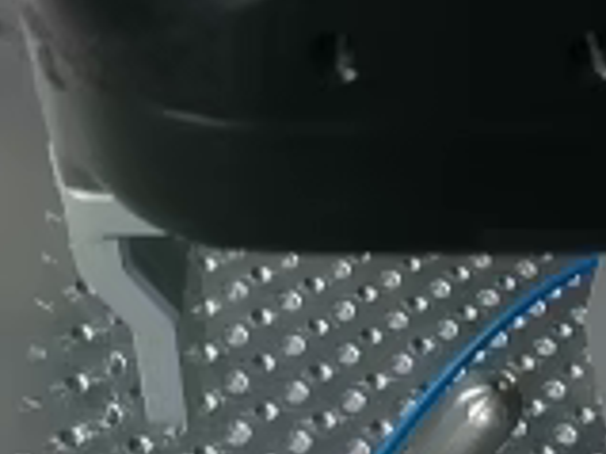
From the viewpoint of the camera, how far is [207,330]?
0.384 meters

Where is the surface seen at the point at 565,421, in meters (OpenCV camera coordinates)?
(0.093, 0.069, 0.406)

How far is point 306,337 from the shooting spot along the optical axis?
1.297ft

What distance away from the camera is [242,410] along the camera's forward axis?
0.365 meters

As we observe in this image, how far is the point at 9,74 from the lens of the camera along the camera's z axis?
1.446 feet

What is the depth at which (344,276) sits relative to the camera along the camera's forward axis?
423mm

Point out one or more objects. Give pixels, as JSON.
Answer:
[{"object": "blue cable", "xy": [485, 337]}]

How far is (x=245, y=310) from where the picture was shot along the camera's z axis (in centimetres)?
39.5

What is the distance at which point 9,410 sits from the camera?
13.32 inches

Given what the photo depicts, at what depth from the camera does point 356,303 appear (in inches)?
16.33

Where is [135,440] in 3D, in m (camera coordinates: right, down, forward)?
(-0.051, 0.064, 0.345)
